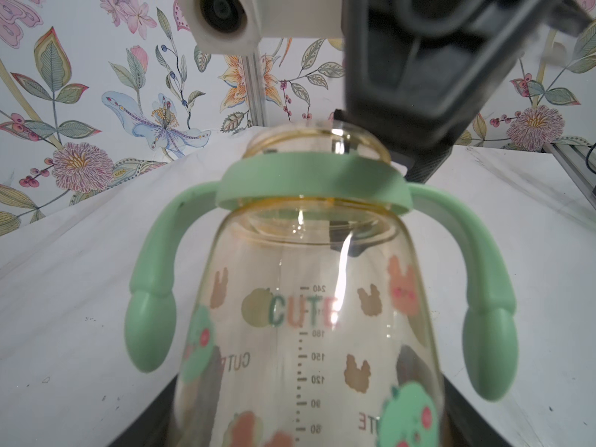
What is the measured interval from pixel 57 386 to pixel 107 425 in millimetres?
56

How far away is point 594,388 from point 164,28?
77.7cm

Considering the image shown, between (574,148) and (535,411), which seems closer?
(535,411)

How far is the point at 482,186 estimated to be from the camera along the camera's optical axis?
0.362 metres

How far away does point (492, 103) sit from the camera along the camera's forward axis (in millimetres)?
500

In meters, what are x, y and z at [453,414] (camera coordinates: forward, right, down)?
(0.061, 0.039, 0.045)

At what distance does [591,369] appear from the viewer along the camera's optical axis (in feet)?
0.519

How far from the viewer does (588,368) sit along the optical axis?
15.9 centimetres

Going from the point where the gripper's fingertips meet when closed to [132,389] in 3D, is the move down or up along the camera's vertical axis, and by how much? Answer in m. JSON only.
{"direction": "down", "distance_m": 0.059}

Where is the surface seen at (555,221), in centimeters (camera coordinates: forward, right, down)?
(28.2, 31.3, -0.2)

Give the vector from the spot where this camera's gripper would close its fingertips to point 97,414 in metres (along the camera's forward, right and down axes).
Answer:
(0.077, -0.136, 0.067)

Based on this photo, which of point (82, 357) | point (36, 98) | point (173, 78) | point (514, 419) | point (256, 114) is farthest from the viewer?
point (256, 114)

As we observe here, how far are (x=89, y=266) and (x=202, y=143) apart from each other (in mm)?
446

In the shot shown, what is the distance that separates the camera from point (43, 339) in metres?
0.223

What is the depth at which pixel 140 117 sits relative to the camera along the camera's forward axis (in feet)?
1.757

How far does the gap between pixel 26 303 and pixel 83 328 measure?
0.083 metres

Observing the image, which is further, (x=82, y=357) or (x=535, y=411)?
(x=82, y=357)

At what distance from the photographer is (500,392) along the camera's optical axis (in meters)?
0.071

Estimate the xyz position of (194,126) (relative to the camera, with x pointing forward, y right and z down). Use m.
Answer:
(0.644, -0.258, -0.228)

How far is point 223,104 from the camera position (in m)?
0.697

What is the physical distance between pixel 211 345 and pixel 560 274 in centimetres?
31.6

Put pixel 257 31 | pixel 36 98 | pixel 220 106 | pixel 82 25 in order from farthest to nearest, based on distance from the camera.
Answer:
1. pixel 220 106
2. pixel 82 25
3. pixel 36 98
4. pixel 257 31

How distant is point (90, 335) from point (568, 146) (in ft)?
2.592

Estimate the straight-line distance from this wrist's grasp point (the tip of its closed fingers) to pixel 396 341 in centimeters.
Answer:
5.3

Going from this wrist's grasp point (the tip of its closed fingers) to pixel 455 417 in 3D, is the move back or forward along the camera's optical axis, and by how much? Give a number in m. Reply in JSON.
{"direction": "back", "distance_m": 0.036}

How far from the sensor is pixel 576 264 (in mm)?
228

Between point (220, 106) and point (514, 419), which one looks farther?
point (220, 106)
